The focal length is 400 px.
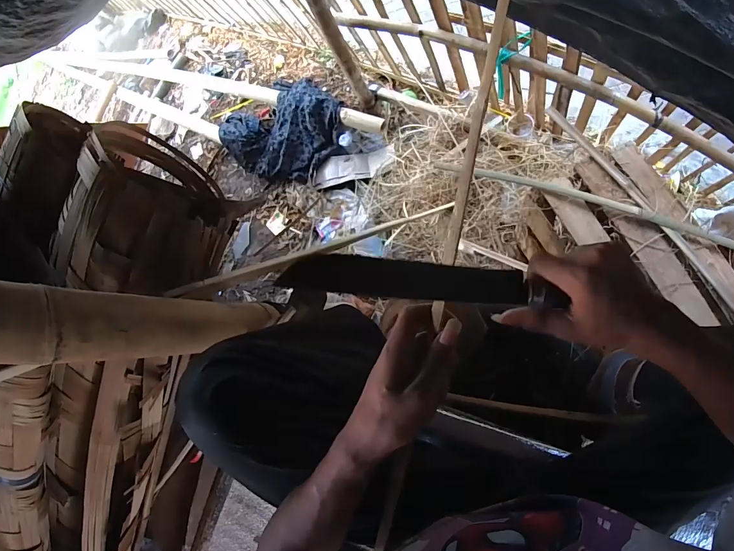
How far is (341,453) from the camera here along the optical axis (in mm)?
290

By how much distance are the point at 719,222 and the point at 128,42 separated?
3247mm

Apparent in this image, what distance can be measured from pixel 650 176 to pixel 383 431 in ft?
2.883

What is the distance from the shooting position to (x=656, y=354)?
25.0 cm

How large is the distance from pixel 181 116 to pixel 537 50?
1.586 m

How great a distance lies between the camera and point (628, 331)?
0.853 ft

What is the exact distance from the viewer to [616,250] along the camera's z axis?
268mm

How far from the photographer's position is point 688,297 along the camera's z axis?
631mm

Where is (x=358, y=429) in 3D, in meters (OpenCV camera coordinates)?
(-0.010, 0.118, 0.287)

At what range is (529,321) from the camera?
29.0cm

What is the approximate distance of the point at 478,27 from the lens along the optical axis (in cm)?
76.1

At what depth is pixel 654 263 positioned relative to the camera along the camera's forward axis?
678mm

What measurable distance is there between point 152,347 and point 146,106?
5.825ft

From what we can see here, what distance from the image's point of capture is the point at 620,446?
0.444 meters

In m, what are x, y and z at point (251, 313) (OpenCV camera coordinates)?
(-0.198, 0.068, 0.657)

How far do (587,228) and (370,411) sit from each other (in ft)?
2.265

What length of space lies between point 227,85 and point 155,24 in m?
1.100

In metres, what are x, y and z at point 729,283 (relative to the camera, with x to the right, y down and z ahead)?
(0.772, 0.047, 0.584)
